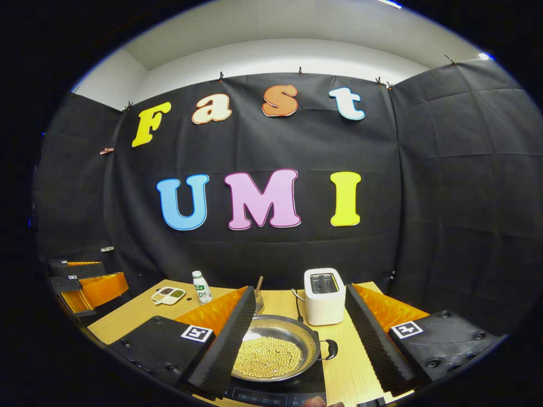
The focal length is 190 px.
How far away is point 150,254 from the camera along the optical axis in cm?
90.9

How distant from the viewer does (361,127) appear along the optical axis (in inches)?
35.34

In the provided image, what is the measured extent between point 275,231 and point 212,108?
0.92 metres

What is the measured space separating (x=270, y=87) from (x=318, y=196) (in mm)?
836

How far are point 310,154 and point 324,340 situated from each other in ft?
3.07

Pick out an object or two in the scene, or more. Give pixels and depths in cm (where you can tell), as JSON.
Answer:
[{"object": "white toaster", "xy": [324, 289], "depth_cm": 48.6}, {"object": "cooktop", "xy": [275, 395]}]

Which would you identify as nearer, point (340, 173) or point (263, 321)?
point (263, 321)

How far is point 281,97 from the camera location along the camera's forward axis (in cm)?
93.8

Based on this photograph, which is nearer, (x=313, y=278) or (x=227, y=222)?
(x=313, y=278)

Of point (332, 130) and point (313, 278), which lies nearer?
point (313, 278)

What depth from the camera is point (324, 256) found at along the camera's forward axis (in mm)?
903

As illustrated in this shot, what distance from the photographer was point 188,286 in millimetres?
836

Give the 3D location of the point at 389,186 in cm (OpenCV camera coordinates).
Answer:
(66.9, -11.8, 88.3)

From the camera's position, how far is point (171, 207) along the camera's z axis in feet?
3.09

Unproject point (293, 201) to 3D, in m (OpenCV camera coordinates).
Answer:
(0.113, -0.011, 0.921)

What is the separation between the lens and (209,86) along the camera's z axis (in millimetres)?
930

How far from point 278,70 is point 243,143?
0.75 meters

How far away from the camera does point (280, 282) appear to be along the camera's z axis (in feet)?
3.01
